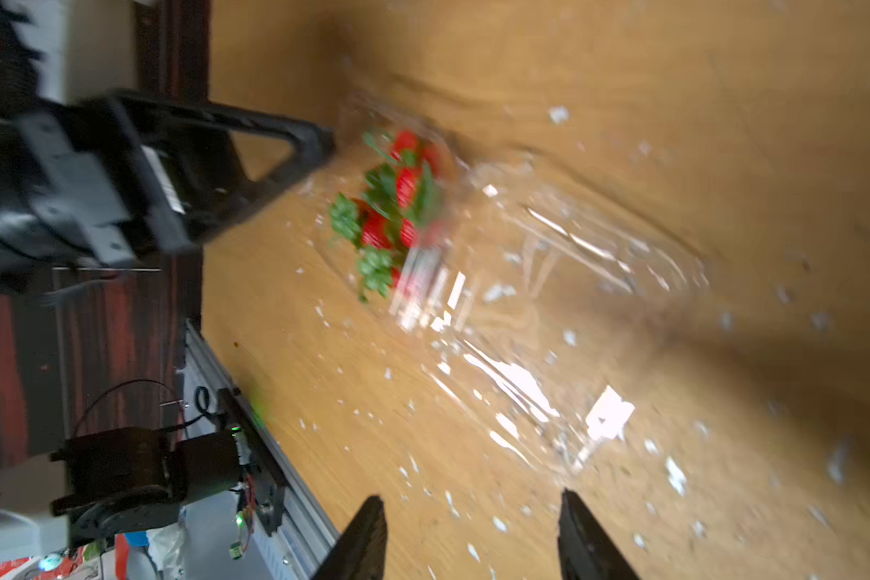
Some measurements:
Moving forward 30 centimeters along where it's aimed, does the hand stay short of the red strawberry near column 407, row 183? nope
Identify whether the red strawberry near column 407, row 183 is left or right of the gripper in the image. left
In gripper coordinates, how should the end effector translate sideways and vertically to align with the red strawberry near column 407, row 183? left by 2.8 centimeters; up by 5.7 centimeters
